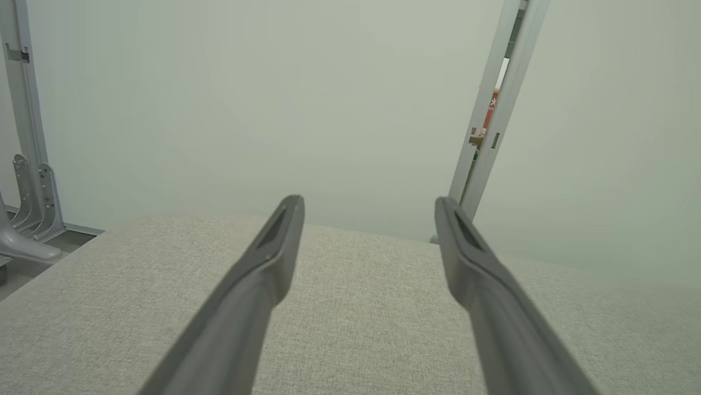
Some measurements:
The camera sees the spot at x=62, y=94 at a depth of 72.7 cm.
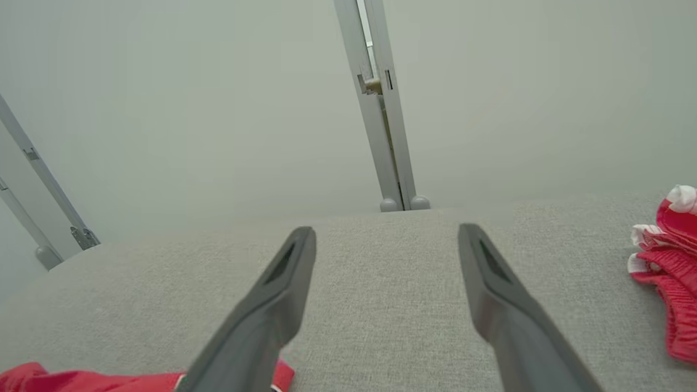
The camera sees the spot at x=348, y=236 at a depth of 43.3 cm.
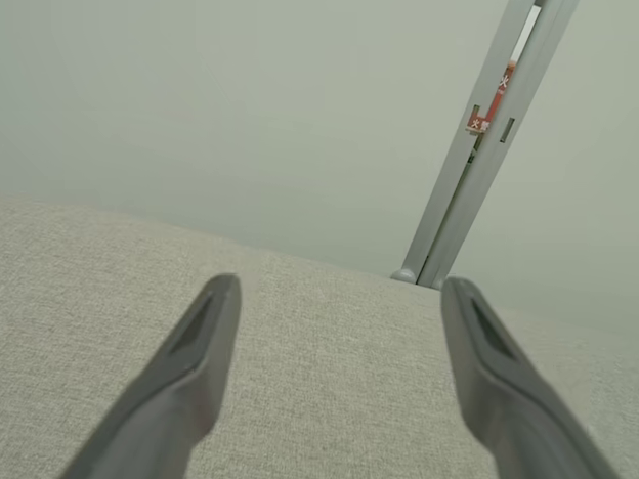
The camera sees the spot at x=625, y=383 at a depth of 39.7 cm.
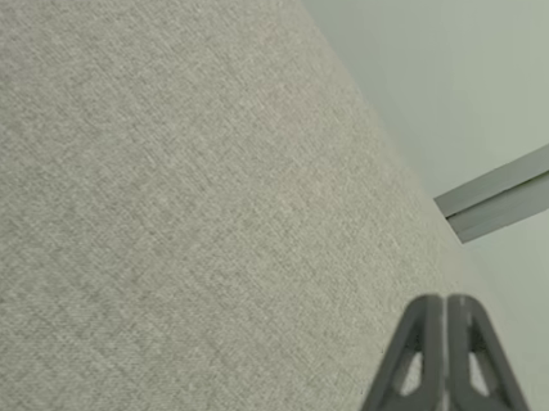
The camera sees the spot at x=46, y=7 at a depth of 23.2 cm.
